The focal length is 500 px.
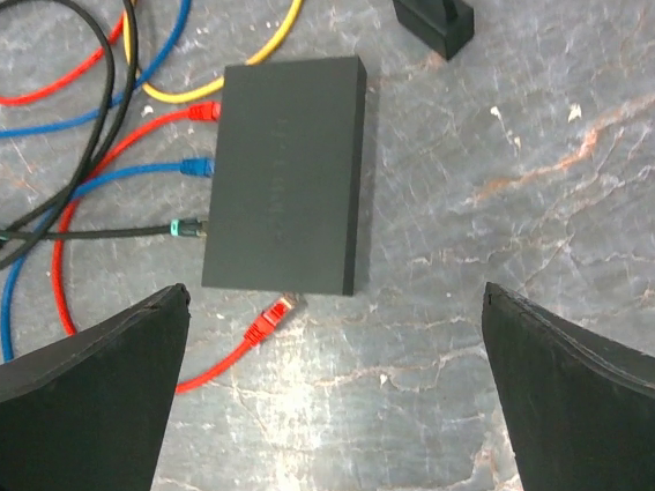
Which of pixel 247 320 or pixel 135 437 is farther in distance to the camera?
pixel 247 320

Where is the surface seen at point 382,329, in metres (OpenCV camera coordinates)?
(0.036, 0.054, 0.321)

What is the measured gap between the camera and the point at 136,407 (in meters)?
0.11

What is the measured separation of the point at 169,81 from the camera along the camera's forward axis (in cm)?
40.0

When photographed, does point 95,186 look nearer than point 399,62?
No

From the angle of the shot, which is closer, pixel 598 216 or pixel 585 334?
pixel 585 334

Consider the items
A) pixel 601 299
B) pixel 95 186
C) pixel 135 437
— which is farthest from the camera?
pixel 95 186

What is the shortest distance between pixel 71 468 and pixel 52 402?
0.046ft

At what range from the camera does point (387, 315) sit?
12.67 inches

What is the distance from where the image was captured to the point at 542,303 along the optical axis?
0.970ft

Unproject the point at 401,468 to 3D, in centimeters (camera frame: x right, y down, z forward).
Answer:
(4.6, 13.7, 30.6)

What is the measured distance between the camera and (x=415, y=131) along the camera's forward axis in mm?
334

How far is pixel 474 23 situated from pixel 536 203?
131 millimetres

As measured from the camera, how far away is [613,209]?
11.45 inches

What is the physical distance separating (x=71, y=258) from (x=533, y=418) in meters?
0.39

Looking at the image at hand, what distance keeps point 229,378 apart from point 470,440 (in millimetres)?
164

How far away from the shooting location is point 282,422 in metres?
0.33

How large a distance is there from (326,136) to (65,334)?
258 millimetres

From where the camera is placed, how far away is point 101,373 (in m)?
0.10

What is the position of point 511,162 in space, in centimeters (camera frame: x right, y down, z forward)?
(11.7, -5.3, 31.2)

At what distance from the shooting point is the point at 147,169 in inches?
14.81

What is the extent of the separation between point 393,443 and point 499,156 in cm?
19.2

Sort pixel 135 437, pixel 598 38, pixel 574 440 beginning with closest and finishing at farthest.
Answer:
pixel 574 440 → pixel 135 437 → pixel 598 38
